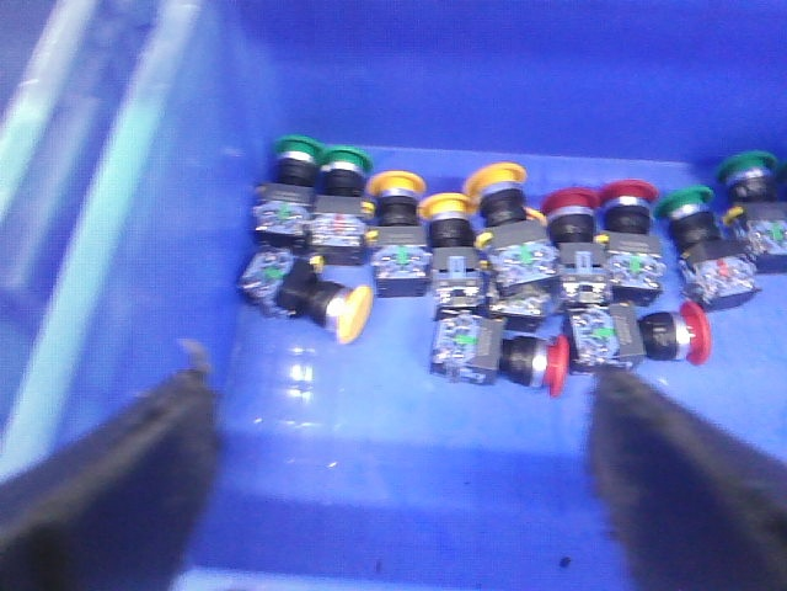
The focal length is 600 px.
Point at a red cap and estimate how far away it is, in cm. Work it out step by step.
Pixel: (572, 196)
Endpoints: (541, 203), (597, 195)
Apparent size = √((597 − 541)² + (203 − 195)²) = 57 px
Real size ≈ 3.5 cm
Distance from the camera = focal length × real size / apparent size = 600 × 3.5 / 57 = 36.8 cm
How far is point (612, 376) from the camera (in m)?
0.095
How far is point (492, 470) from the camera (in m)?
0.345
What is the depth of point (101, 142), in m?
0.301
